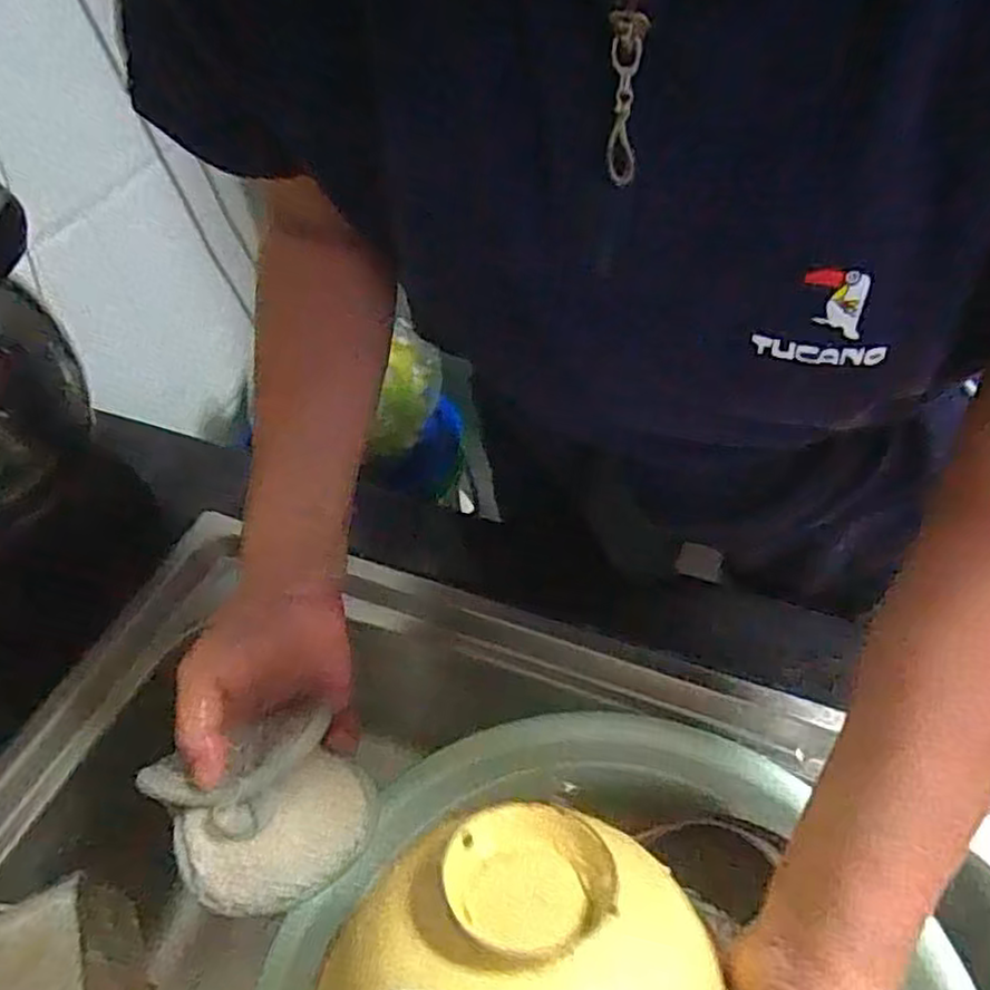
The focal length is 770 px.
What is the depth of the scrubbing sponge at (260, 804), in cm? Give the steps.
Opposite edges: (178, 875), (372, 782)
Real size ≈ 10.6 cm
Apparent size = √((372 - 178)² + (875 - 782)²) = 215 px
Distance from the camera = focal length · real size / apparent size = 770 · 10.6 / 215 = 38.0 cm
